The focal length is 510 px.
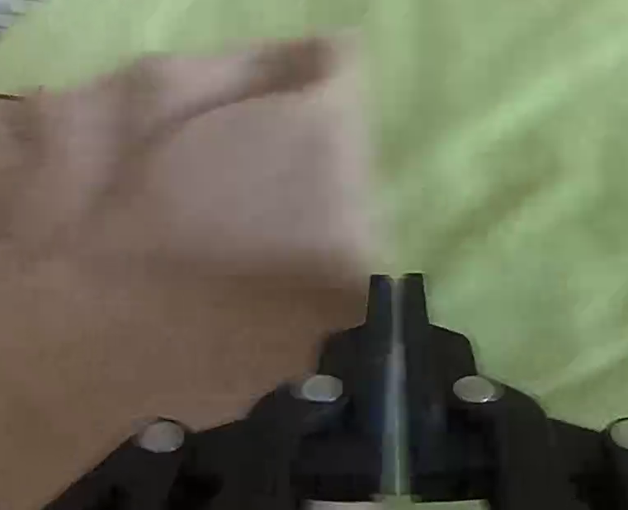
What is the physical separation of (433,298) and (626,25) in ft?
0.34

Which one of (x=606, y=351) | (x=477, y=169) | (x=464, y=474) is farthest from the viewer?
(x=477, y=169)

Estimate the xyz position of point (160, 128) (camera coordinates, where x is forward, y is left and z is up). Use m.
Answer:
(0.188, 0.061, 0.047)

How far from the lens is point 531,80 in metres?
0.14

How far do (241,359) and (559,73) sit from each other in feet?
0.43

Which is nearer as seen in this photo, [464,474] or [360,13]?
[464,474]

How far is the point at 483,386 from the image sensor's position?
8.4 centimetres

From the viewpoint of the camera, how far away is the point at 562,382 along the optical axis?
11.5 centimetres

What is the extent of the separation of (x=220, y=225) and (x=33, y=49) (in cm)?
25.2

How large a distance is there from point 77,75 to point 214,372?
0.21 m

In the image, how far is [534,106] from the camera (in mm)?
136

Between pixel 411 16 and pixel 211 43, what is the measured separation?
0.336 feet

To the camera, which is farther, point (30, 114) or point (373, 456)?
point (30, 114)

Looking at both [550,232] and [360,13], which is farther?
[360,13]

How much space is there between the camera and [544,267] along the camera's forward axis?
0.413ft

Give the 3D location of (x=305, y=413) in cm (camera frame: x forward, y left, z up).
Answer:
(8.1, 0.2, -2.6)

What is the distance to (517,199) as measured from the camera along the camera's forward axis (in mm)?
134

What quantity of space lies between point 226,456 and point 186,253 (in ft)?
0.36

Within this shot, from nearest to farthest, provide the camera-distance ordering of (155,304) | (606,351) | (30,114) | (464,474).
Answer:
(464,474) < (606,351) < (155,304) < (30,114)

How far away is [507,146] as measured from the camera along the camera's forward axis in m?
0.14

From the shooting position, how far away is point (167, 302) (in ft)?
0.57

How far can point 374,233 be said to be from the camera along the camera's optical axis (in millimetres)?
147

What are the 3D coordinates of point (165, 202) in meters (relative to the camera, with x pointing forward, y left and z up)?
(0.179, 0.054, 0.017)
